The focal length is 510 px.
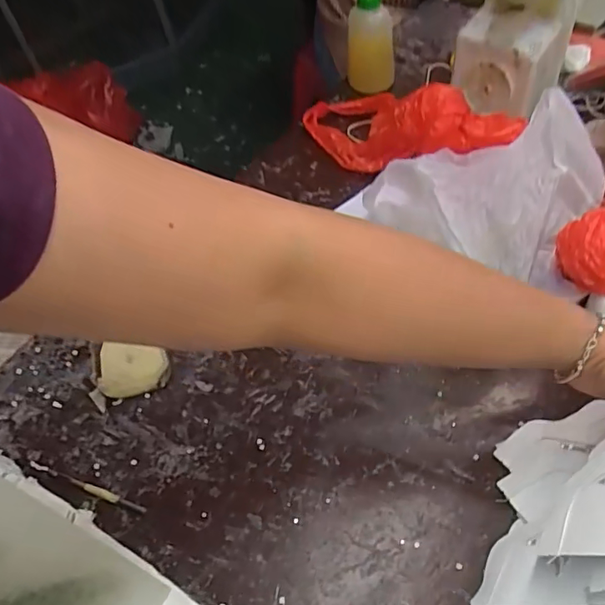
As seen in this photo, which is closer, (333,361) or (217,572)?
(217,572)

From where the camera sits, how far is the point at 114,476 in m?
0.447

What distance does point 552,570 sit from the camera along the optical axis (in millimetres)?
303

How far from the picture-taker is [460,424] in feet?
1.423

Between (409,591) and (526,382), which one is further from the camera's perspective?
(526,382)

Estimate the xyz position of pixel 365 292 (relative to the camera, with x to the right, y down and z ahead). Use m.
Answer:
(0.037, -0.004, 0.284)

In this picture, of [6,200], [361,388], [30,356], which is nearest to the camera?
[6,200]

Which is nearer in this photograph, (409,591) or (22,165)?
(22,165)

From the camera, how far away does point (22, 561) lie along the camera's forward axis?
36.8cm

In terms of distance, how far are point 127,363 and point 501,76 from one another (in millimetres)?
525

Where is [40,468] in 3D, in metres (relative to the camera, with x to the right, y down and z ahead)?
(-0.219, 0.146, 0.462)

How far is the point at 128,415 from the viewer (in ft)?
1.596

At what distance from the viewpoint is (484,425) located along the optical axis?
0.428m

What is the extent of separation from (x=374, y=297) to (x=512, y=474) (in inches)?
8.83

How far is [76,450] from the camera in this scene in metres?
0.471

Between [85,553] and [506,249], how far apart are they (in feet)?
1.361

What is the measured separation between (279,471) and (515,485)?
19.9 centimetres

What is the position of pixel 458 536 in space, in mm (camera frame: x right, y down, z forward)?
(123, 186, 368)

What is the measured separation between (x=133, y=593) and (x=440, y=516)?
0.228 m

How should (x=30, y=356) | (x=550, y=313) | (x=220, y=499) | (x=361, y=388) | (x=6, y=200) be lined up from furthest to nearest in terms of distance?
(x=30, y=356)
(x=361, y=388)
(x=220, y=499)
(x=550, y=313)
(x=6, y=200)

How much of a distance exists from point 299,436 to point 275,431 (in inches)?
0.85

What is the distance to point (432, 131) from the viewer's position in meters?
0.595

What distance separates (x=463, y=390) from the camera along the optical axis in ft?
1.491
